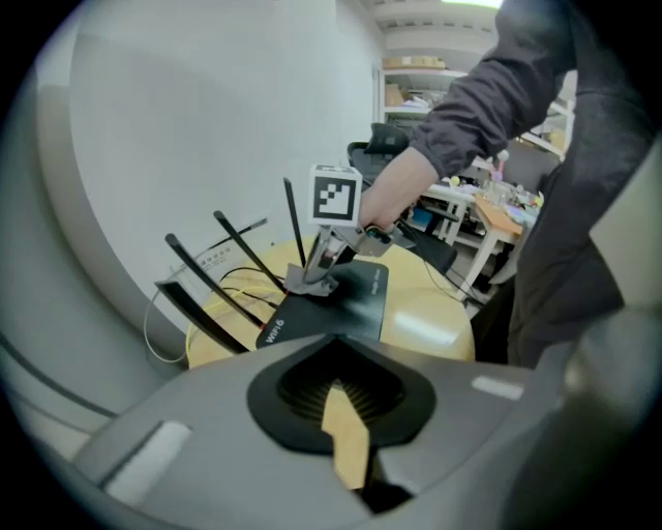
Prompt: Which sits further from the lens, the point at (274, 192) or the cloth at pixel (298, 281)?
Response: The farther one is the point at (274, 192).

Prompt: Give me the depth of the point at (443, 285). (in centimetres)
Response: The camera is 32.0 cm from the point at (443, 285).

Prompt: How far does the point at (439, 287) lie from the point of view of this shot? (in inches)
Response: Approximately 12.5 in.

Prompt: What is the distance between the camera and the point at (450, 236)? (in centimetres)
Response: Approximately 126.6 cm.

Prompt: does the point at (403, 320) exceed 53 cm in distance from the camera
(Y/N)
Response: N

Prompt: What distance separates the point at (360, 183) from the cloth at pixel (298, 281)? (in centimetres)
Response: ~18.9 cm

